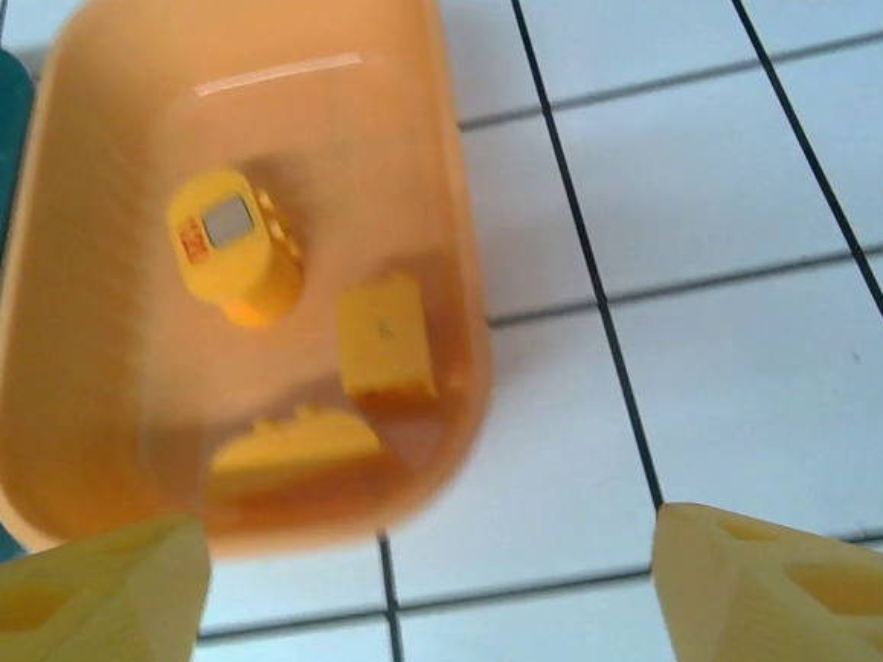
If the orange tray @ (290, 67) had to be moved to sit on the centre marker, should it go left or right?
Right
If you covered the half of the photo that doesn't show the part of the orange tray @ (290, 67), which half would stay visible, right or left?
Left
